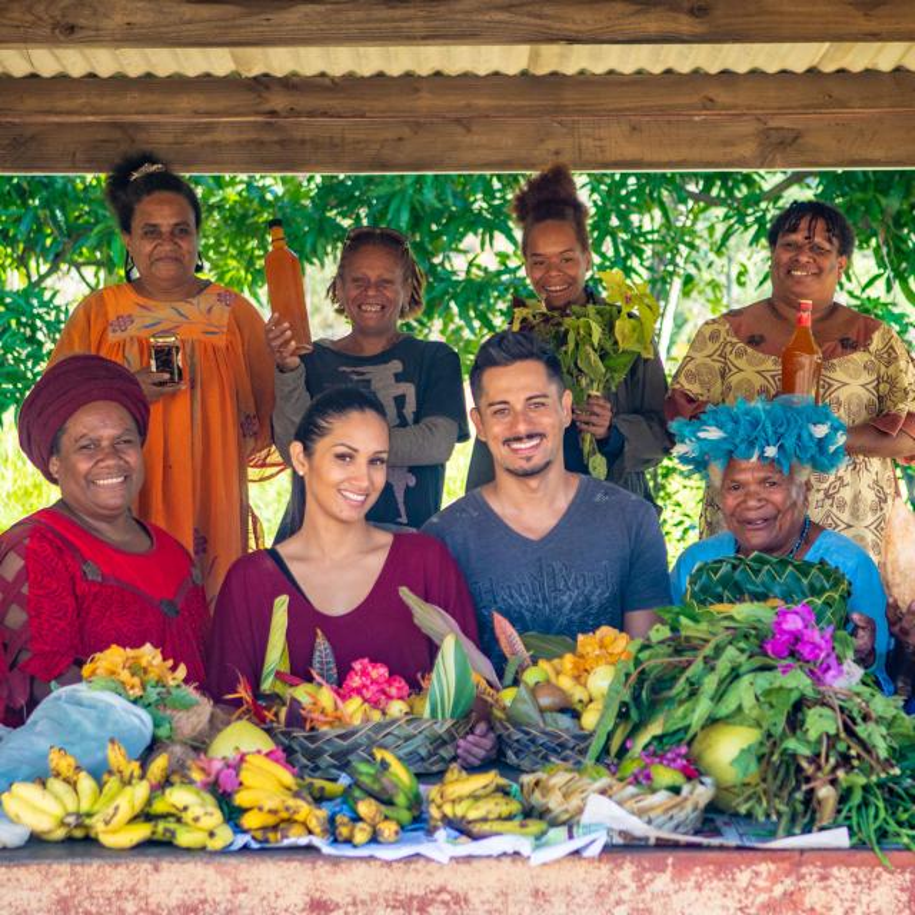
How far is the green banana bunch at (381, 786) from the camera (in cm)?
311.7
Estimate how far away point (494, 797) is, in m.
3.05
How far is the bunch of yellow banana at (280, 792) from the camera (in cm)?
302.3
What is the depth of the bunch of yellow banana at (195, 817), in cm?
299.2
